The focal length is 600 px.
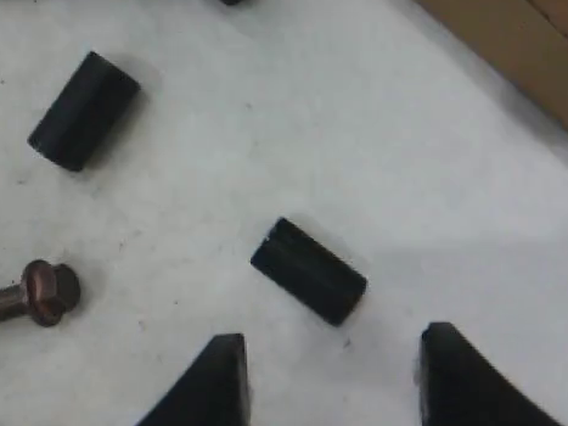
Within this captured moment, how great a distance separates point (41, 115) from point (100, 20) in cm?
3.3

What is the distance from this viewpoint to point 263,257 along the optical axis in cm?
17.4

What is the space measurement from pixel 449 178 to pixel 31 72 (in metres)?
0.130

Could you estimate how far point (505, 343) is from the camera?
18.2 centimetres

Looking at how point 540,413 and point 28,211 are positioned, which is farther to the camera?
point 28,211

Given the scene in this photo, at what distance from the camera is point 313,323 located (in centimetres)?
18.5

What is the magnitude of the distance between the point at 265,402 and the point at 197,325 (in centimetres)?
3.1

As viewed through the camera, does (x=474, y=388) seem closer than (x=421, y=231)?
Yes

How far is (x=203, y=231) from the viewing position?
7.29 inches

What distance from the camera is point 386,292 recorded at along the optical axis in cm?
18.3

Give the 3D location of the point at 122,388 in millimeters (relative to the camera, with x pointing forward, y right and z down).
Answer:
(189, -49, 53)

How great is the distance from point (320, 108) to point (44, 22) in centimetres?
8.6

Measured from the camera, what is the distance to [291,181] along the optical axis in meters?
0.183

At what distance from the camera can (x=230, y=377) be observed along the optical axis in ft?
0.336

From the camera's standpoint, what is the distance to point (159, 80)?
18.3 centimetres

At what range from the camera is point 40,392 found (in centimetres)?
19.0

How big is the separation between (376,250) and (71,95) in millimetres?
100

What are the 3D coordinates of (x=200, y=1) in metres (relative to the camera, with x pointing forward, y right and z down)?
(0.181, -0.025, -0.064)

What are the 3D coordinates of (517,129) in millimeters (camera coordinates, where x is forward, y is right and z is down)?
(178, 71, -25)

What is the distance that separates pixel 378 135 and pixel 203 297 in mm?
73

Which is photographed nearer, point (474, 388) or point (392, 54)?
point (474, 388)
